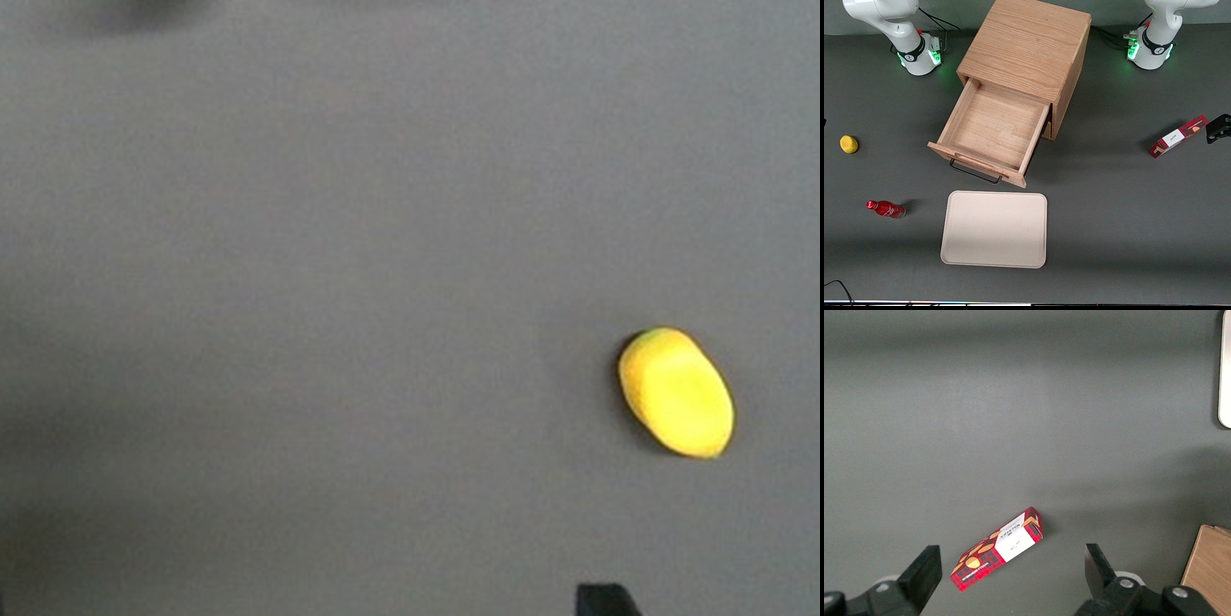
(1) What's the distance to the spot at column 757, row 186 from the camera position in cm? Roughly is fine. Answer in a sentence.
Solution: The spot at column 757, row 186 sits 60 cm from the camera.
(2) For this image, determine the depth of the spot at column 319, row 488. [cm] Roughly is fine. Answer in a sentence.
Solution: Looking through the camera, the spot at column 319, row 488 is about 61 cm away.
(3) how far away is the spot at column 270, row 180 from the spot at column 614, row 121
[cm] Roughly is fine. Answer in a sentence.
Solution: The straight-line distance between the spot at column 614, row 121 and the spot at column 270, row 180 is 21 cm.
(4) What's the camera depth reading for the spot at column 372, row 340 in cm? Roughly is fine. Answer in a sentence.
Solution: The spot at column 372, row 340 lies at roughly 59 cm from the camera.
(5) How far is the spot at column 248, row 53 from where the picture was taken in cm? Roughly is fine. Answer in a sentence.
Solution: The spot at column 248, row 53 lies at roughly 55 cm from the camera.
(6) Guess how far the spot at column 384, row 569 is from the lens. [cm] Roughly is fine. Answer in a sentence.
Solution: In camera coordinates, the spot at column 384, row 569 has a depth of 62 cm.
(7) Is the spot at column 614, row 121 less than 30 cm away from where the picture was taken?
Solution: no
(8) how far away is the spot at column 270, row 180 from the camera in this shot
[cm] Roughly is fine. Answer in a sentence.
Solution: The spot at column 270, row 180 lies at roughly 57 cm from the camera.
